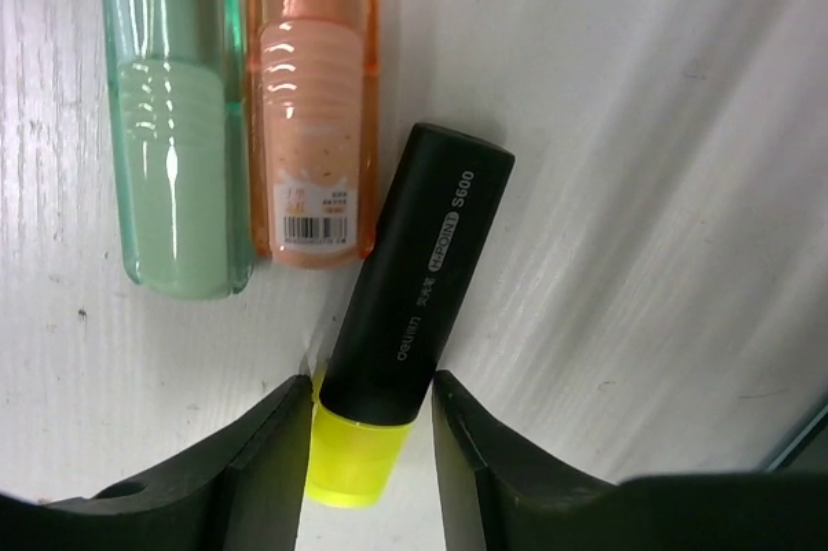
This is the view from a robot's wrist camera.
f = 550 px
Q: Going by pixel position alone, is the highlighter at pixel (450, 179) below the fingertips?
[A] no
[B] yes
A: A
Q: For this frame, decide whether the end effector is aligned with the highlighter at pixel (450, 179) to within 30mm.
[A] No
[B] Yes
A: A
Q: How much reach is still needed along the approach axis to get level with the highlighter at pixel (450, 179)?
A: 1.5cm.
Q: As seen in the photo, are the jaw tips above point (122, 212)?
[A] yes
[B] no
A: B
